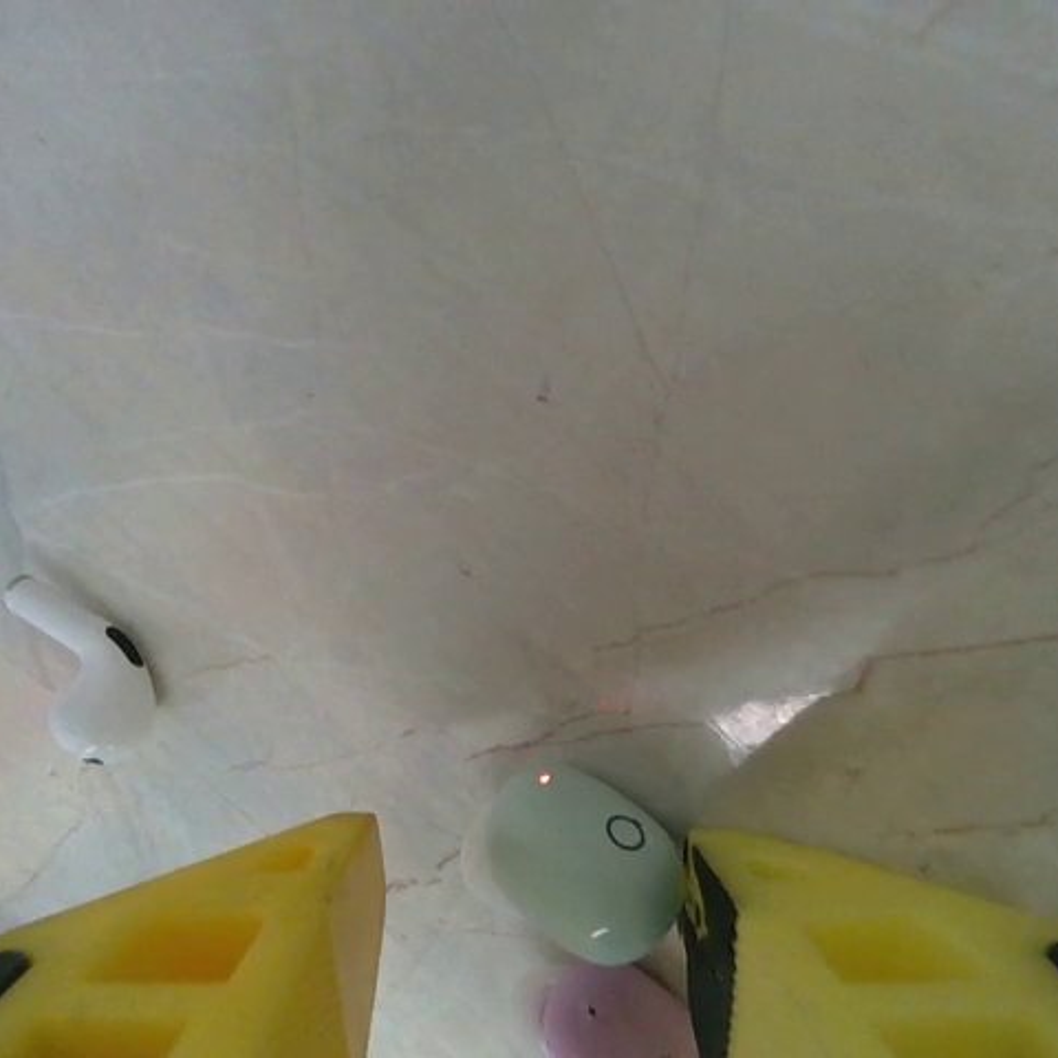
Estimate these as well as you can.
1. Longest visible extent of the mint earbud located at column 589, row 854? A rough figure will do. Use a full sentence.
The estimated length of the mint earbud located at column 589, row 854 is 1 in.
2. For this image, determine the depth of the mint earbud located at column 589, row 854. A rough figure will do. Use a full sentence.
The distance from the camera to the mint earbud located at column 589, row 854 is 3 in.
